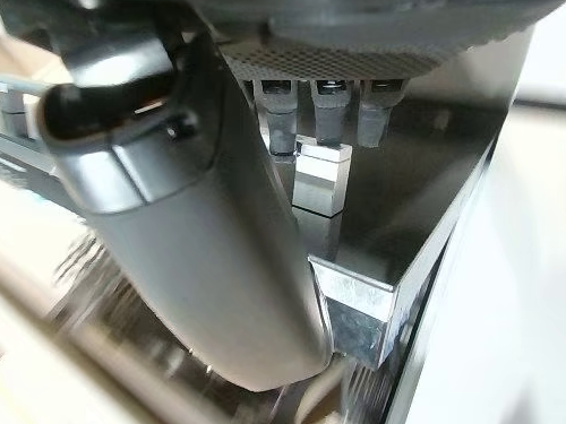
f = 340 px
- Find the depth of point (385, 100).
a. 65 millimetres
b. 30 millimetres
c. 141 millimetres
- c
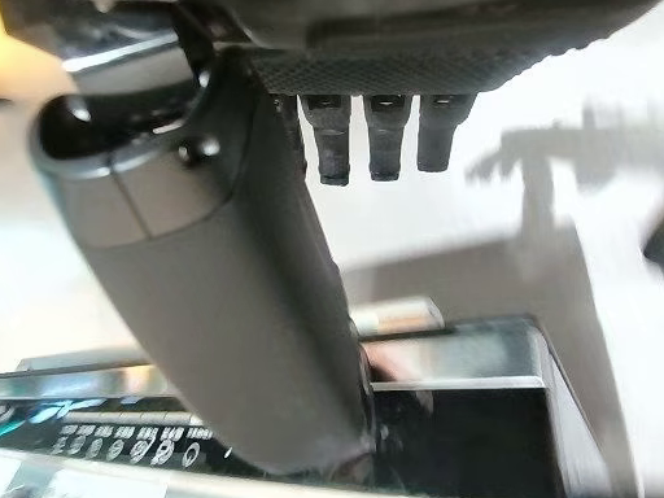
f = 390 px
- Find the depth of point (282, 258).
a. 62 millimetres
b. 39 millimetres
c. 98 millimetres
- a
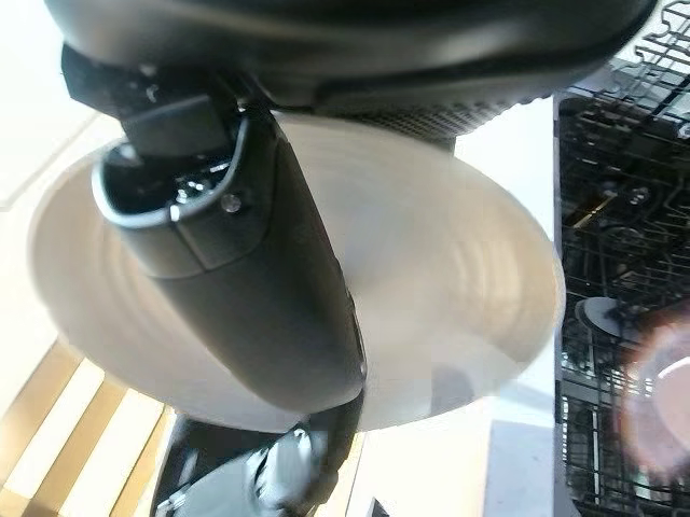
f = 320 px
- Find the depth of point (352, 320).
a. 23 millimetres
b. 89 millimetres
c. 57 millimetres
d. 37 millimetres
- b
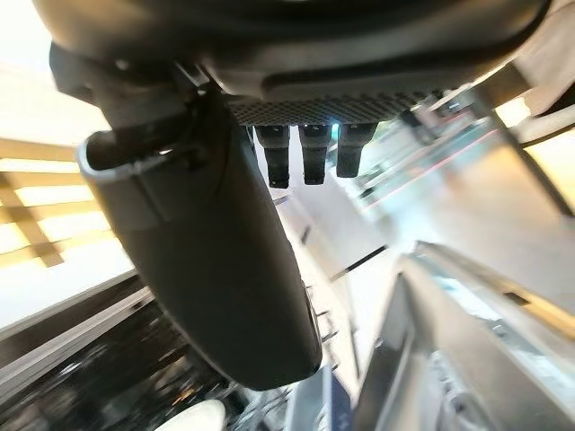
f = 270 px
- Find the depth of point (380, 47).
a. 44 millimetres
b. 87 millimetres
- a
